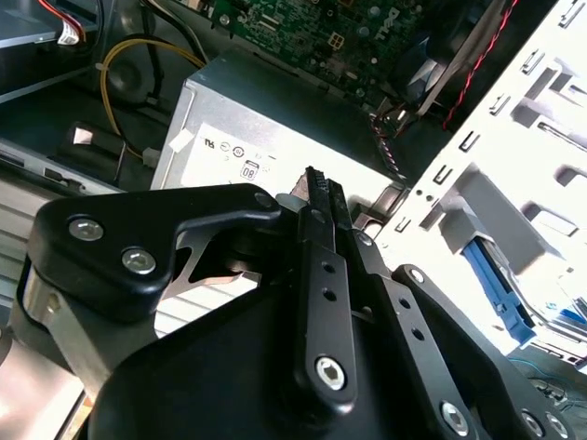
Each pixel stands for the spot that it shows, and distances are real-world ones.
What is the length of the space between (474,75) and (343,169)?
8.2 centimetres

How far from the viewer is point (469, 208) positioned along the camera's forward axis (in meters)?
0.401

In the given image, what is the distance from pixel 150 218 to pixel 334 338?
4.9 cm

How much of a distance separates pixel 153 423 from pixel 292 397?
22mm

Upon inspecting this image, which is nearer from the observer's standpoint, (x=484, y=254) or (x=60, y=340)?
(x=60, y=340)

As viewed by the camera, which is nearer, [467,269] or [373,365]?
[373,365]

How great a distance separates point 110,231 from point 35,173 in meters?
0.181

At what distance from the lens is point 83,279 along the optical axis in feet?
0.223

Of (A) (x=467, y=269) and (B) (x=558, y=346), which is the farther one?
(A) (x=467, y=269)

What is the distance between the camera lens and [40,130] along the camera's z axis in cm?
25.1

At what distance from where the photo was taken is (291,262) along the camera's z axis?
101 mm

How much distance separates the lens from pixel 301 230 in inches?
4.34

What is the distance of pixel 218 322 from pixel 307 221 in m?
0.049

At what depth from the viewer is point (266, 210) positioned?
4.31 inches

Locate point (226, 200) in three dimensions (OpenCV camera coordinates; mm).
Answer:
(-19, -6, 104)

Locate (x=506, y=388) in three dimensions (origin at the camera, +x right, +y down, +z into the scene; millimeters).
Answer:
(46, 36, 79)

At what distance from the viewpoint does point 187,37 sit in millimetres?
303

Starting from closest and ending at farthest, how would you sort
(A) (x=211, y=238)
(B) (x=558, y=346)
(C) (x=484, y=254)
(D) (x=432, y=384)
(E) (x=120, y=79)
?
(D) (x=432, y=384)
(A) (x=211, y=238)
(B) (x=558, y=346)
(E) (x=120, y=79)
(C) (x=484, y=254)

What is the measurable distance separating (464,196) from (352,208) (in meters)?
0.213

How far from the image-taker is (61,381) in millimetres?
427

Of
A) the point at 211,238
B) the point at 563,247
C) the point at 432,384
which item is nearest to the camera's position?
the point at 432,384

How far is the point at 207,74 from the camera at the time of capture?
213 millimetres

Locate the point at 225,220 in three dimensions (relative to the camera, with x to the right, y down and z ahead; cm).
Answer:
(-1.8, 0.0, 9.9)
